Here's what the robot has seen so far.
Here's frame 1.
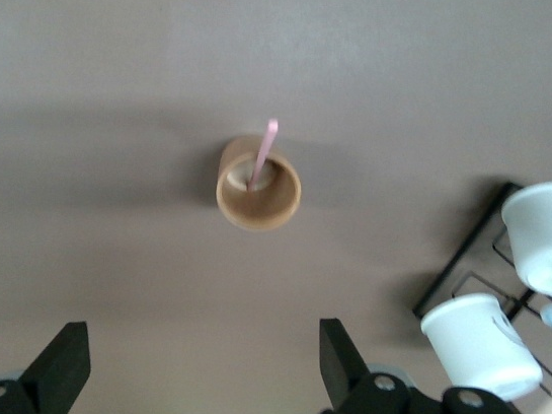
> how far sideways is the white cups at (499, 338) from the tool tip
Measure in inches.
11.6 inches to the right, approximately.
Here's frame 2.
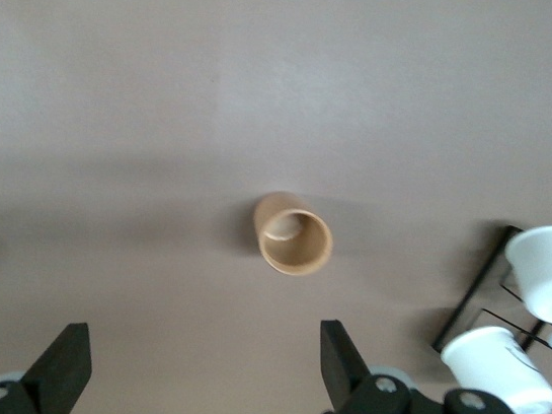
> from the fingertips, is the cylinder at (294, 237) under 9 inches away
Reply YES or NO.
NO
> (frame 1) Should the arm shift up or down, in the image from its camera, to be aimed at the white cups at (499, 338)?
Direction: down.
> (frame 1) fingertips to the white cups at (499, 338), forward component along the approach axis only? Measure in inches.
Estimated 9.0 inches.
